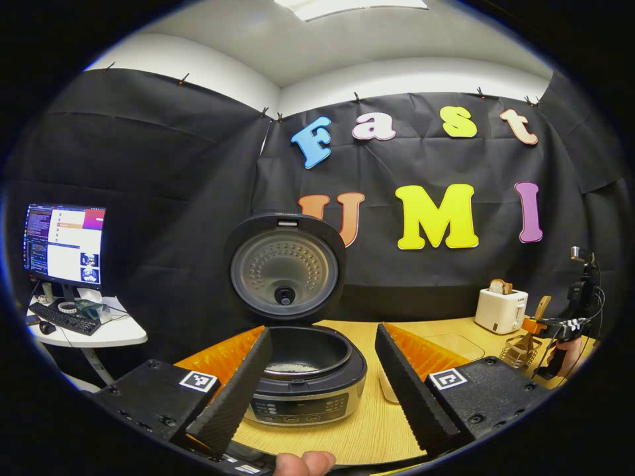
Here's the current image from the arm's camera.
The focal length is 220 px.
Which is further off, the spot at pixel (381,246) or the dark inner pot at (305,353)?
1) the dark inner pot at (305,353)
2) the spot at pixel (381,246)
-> 2
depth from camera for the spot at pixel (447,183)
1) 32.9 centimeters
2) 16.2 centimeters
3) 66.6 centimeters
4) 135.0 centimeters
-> 3
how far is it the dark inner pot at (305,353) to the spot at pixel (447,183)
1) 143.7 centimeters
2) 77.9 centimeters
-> 2
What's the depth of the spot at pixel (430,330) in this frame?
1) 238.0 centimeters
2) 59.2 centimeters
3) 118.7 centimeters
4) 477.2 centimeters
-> 2
